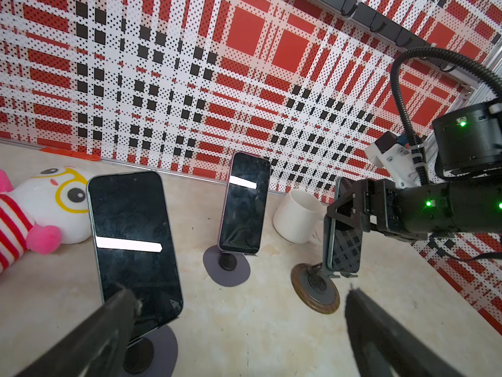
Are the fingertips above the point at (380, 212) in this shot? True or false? False.
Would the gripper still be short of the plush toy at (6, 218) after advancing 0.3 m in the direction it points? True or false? false
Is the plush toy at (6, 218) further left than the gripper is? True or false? true
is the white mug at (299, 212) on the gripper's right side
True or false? true
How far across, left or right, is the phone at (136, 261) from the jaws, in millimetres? Approximately 99 mm left.
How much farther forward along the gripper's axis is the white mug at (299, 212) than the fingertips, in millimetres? Close to 324 mm.
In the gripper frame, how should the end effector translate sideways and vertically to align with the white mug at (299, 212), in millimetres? The alignment correction needed for the white mug at (299, 212) in the gripper's frame is 131 mm right and 184 mm down.
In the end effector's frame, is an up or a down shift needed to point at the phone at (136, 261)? In the gripper's frame, pointing straight at the phone at (136, 261) requires the gripper to move down.
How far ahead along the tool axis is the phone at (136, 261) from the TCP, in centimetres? About 10.0 cm.
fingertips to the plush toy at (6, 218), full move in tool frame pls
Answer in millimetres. You'd move 267 mm left, 69 mm down and 152 mm forward.
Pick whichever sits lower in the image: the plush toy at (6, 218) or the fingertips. In the image, the fingertips appear lower than the plush toy at (6, 218).
